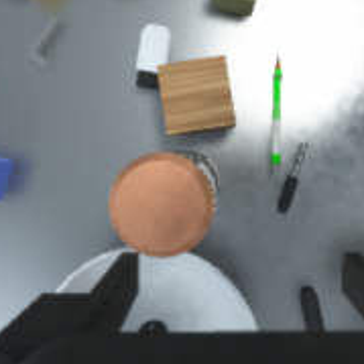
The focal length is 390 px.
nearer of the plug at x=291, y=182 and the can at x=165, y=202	can
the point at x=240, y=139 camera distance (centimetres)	31.7
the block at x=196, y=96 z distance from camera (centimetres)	26.9
